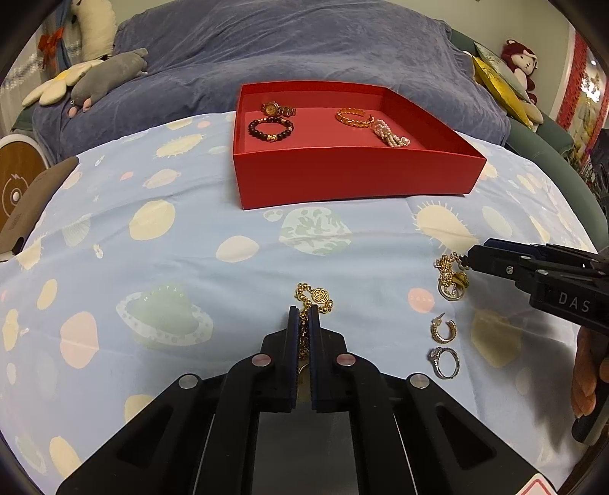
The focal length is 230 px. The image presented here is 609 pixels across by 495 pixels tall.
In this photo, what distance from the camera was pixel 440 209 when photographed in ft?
0.642

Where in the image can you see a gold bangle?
[354, 117]

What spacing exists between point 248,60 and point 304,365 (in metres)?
0.981

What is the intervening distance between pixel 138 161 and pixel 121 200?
81mm

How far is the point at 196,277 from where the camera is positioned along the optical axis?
13.8cm

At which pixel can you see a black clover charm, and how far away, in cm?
(451,276), 15.0 cm

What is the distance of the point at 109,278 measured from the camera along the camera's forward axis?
12.9cm

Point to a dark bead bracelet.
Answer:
(271, 128)

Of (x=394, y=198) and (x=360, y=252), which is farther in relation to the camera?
(x=394, y=198)

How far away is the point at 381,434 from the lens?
0.045 m

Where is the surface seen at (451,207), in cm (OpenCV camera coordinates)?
(14.6, -4.9, 20.0)

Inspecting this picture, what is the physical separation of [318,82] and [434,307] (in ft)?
1.123

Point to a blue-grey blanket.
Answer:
[305, 50]

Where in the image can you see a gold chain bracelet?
(316, 299)

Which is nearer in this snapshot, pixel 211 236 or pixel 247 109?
pixel 211 236

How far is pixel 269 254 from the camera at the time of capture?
152 mm

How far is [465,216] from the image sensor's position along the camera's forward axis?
195mm

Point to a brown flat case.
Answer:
[34, 206]

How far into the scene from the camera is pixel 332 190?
0.178m

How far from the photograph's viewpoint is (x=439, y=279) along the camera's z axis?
0.489ft

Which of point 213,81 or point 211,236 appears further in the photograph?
point 213,81

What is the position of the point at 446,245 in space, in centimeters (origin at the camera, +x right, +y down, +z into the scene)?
(11.4, -0.9, 16.7)

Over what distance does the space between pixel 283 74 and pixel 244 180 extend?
26.61 inches
